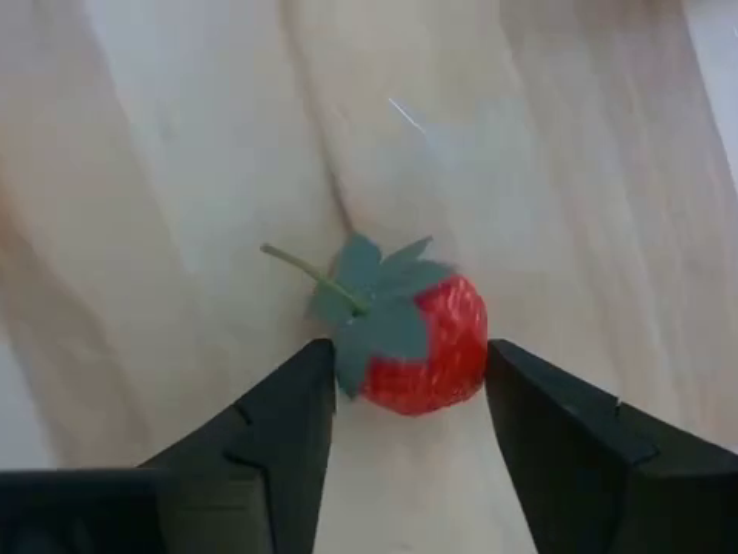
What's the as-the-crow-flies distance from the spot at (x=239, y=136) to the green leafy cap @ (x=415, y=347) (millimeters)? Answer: 63 mm or so.
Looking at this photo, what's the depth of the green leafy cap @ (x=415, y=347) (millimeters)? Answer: 102 mm from the camera.
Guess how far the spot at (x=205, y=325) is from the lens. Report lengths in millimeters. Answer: 119 mm or so.
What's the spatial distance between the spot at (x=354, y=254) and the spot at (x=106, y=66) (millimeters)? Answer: Somewhere around 70 mm.
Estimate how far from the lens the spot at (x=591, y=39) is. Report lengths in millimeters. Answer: It's roughly 118 mm from the lens.
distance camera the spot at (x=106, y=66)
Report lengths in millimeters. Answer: Estimated at 113 mm.
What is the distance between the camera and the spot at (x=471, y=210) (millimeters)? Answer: Its depth is about 120 mm.
